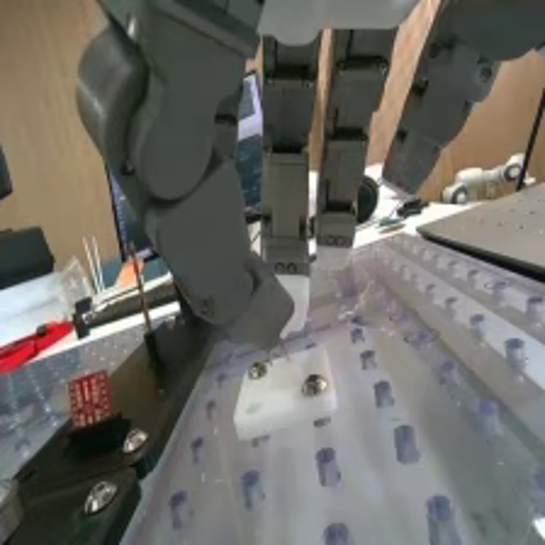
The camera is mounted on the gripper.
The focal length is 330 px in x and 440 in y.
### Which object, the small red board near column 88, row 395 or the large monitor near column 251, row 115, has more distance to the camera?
large monitor

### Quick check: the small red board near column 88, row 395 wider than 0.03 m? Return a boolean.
False

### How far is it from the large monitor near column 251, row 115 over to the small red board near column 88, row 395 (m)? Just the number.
0.892

